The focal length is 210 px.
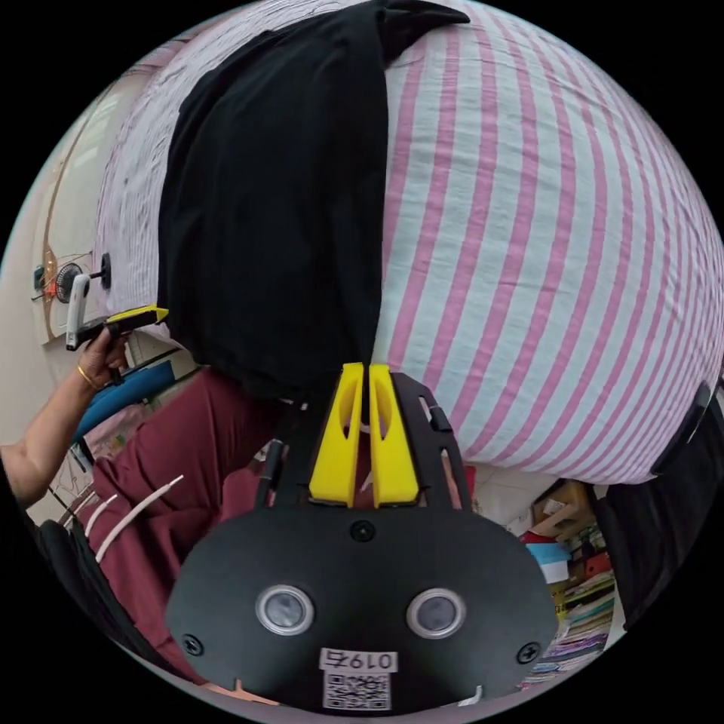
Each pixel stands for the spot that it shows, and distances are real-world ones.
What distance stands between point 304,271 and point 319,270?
0.037 ft

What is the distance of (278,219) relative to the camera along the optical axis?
0.132 m

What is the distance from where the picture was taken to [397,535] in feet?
0.141

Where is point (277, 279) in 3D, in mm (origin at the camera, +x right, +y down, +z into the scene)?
(-68, -66, 147)

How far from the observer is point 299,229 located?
0.131 metres

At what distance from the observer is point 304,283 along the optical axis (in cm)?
14.6

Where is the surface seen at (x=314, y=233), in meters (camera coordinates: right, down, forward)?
(-0.036, -0.094, 0.131)

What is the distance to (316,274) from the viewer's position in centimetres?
14.3

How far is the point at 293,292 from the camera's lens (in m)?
0.150

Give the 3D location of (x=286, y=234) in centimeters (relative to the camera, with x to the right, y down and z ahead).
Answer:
(-5.9, -9.7, 13.3)

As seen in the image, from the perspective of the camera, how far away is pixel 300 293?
15.0 cm

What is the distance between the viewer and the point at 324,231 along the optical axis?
130 mm

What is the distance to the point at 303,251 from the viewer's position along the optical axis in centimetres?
13.5
